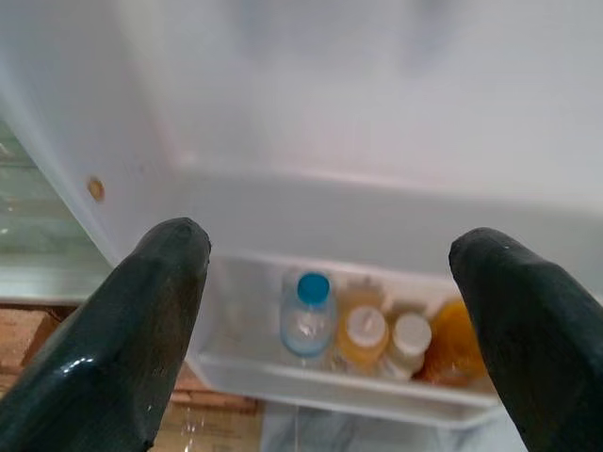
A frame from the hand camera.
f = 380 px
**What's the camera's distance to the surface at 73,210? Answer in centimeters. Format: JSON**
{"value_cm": 20.3}

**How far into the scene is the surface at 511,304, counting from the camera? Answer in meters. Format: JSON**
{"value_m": 0.074}

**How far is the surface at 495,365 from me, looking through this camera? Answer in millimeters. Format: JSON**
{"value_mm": 81}

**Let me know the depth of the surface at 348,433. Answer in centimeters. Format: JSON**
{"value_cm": 72.1}

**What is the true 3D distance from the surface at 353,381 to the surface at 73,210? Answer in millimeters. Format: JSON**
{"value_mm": 334}

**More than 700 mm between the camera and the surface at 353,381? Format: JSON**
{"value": false}

